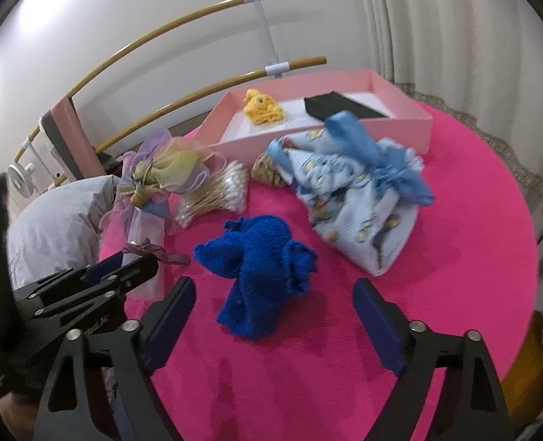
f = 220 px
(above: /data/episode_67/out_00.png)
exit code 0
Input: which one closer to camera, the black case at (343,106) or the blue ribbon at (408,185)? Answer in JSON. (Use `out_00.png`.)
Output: {"result": "blue ribbon"}
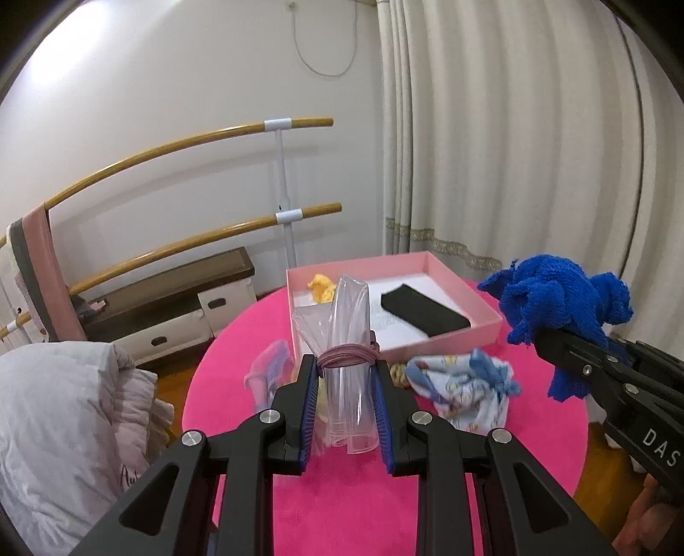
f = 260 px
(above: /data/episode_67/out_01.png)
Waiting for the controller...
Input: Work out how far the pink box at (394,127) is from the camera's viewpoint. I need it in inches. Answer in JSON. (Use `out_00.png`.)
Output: {"result_in": 7.3}
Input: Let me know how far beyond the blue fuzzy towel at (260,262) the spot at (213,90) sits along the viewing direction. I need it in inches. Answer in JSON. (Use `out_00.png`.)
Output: {"result_in": 35.8}
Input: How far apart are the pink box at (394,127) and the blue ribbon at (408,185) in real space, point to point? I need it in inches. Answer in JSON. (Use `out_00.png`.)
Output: {"result_in": 4.2}
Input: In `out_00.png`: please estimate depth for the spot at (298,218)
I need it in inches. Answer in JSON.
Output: {"result_in": 7.5}
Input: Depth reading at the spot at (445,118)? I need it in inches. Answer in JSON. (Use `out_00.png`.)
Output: {"result_in": 9.7}
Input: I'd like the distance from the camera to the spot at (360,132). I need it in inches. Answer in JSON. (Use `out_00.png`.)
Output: {"result_in": 4.6}
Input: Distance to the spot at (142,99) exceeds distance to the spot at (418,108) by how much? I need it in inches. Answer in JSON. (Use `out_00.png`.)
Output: {"result_in": 38.8}
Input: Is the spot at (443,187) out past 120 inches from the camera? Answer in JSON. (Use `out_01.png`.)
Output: {"result": false}
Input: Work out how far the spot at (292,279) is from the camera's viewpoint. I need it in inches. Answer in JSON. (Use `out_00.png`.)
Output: {"result_in": 4.3}
